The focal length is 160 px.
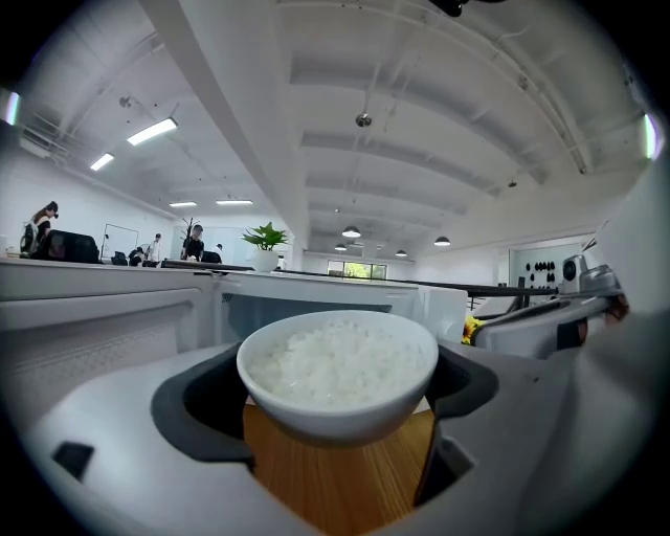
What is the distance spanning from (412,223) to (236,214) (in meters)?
5.753

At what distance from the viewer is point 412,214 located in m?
4.719

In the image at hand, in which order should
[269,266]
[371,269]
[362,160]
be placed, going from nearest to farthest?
[269,266] < [362,160] < [371,269]

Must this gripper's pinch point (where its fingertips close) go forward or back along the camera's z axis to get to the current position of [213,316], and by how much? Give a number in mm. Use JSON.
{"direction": "forward", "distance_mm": 85}

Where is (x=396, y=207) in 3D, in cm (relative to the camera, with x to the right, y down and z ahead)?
(188.3, -187.3, 454.7)

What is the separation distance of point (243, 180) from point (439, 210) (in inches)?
221.37

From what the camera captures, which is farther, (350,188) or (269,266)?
(350,188)

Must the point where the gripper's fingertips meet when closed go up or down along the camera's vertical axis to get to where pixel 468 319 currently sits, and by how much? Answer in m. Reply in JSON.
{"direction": "down", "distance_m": 0.112}

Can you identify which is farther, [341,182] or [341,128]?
[341,182]

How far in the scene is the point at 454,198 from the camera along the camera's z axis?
3.715 meters

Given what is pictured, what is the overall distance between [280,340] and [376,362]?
0.202ft

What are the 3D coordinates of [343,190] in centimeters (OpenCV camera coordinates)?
(23.1, -214.5, 406.6)

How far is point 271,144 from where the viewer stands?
5.229 feet

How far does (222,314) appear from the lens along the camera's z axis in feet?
0.693

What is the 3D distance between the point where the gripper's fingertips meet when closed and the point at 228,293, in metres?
0.219

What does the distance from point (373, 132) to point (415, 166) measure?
1.323 m

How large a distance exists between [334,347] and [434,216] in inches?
231.16

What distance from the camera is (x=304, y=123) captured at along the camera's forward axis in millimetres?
2215

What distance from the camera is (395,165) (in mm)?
3087

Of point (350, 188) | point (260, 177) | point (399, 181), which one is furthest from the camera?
point (350, 188)

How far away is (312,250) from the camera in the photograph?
596.6 cm

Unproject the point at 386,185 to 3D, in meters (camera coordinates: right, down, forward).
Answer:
(1.364, -2.191, 3.814)

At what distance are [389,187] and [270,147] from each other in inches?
129.53

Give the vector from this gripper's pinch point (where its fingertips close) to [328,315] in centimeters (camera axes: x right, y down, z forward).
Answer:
(-1.3, -1.9, 0.0)

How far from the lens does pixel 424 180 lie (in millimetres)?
3360

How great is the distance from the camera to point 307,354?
0.298ft
